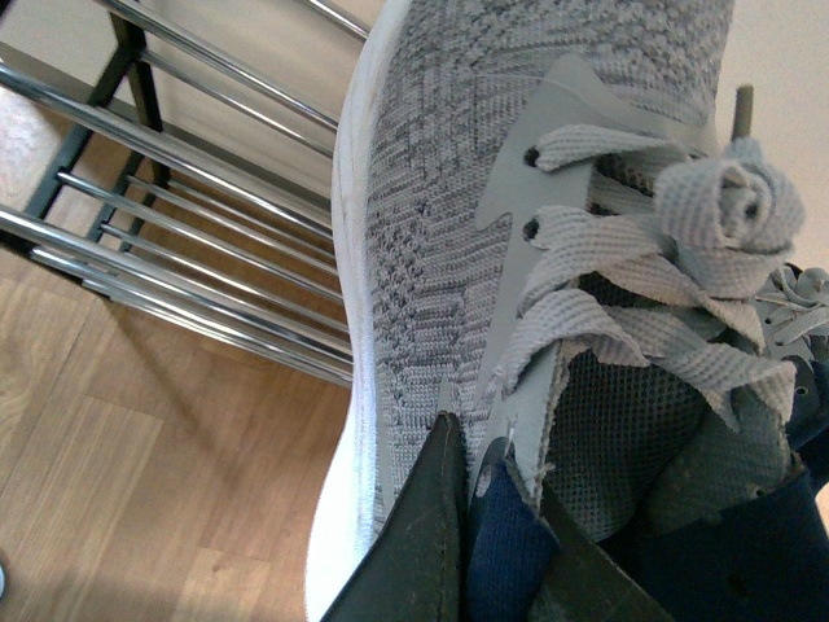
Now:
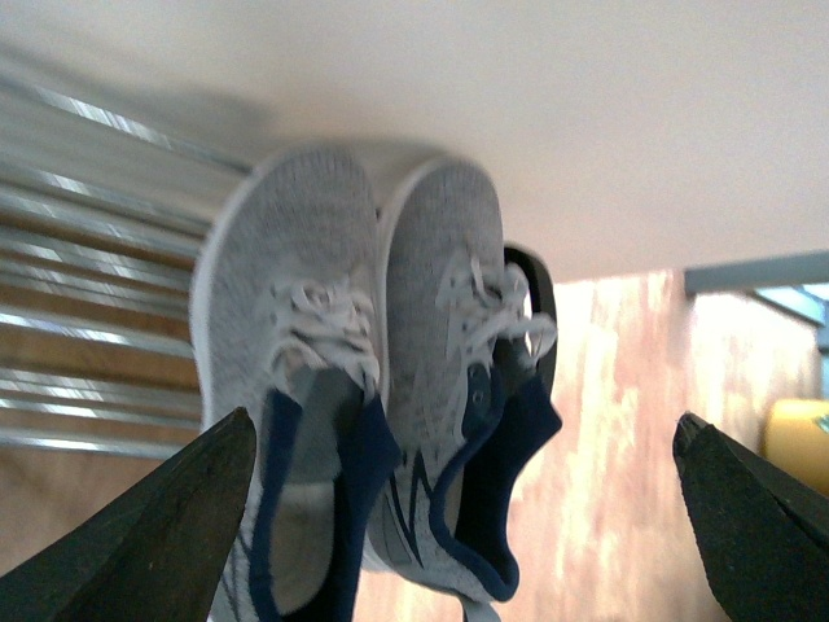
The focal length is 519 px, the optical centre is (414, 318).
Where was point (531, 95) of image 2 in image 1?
out of view
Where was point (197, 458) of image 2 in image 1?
on the gripper
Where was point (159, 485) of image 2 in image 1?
on the gripper
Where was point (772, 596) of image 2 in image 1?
on the gripper
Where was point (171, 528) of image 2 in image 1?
on the gripper
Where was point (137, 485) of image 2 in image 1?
on the gripper
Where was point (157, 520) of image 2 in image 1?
on the gripper
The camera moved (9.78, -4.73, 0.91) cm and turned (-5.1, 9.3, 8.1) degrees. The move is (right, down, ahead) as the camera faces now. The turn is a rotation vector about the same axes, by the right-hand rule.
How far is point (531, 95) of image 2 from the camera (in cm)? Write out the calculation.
Same point in image 1: out of view, so can't triangulate
Depth by eye ~ 26.0 cm
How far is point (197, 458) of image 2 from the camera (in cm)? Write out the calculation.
Same point in image 1: it moves with the camera, so can't triangulate
Depth by eye ~ 8.2 cm
